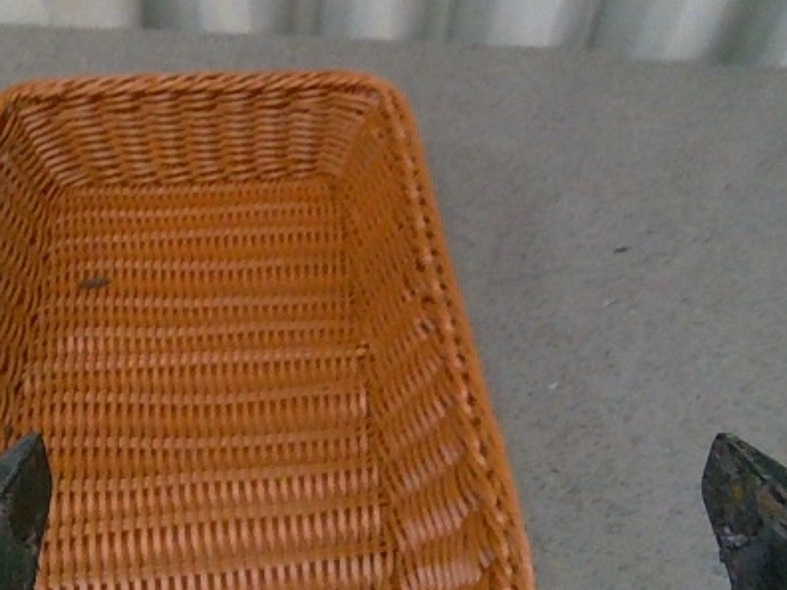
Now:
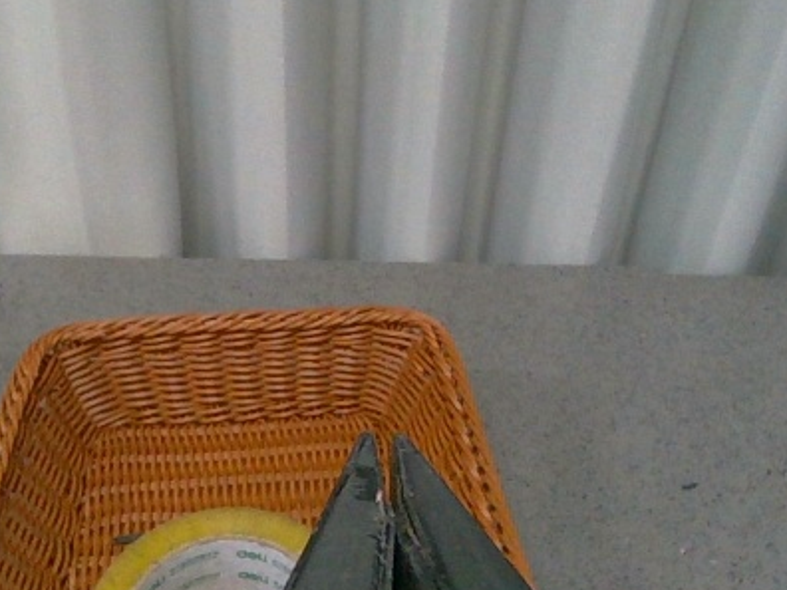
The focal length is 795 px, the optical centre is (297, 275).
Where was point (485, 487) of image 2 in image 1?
[430, 234]
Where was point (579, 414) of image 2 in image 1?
[526, 184]
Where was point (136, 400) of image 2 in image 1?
[97, 159]
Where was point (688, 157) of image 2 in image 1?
out of view
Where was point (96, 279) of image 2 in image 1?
[54, 48]
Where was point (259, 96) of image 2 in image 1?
out of view
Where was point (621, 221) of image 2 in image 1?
[588, 3]
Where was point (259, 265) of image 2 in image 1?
[221, 38]
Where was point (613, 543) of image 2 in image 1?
[544, 295]
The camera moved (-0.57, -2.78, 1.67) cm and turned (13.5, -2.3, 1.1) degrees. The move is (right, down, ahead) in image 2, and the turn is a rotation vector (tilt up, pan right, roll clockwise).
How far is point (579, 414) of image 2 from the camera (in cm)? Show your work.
Match in image 1: (526, 184)
Lens distortion: small
With the camera's turn undone = (526, 184) rotated by (-13.5, 2.3, -1.1) degrees = (561, 367)
Parallax in y = 367 - 414 = -47 px
Pixels from centre = 367 - 275 = 92 px
Depth = (focal length * move down - pixels from centre * move ahead) / parallax = (795 * (-2.78) - 92 * 1.67) / (-47) = (-2210.1 - 153.64) / (-47) = -2363.74 / (-47) = 50.3 cm
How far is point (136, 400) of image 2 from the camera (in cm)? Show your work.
Match in image 1: (97, 159)
Lens distortion: small
With the camera's turn undone = (97, 159) rotated by (-13.5, 2.3, -1.1) degrees = (131, 351)
Parallax in y = 351 - 400 = -49 px
Pixels from centre = 351 - 275 = 76 px
Depth = (focal length * move down - pixels from centre * move ahead) / parallax = (795 * (-2.78) - 76 * 1.67) / (-49) = (-2210.1 - 126.92) / (-49) = -2337.02 / (-49) = 47.7 cm
